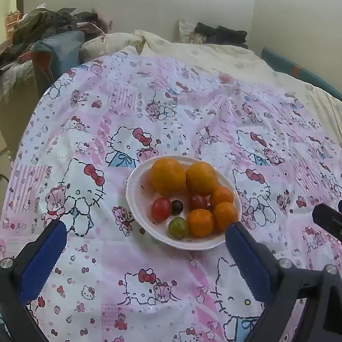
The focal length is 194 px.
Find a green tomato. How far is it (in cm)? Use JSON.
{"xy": [178, 228], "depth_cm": 26.2}
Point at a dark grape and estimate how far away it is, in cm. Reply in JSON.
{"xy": [177, 207], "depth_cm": 30.3}
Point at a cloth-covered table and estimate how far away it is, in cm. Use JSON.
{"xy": [175, 117], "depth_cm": 48.1}
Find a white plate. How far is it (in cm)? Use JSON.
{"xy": [138, 200], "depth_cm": 30.5}
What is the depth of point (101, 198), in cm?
28.4
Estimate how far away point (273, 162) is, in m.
0.405
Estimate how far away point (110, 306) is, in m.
0.184
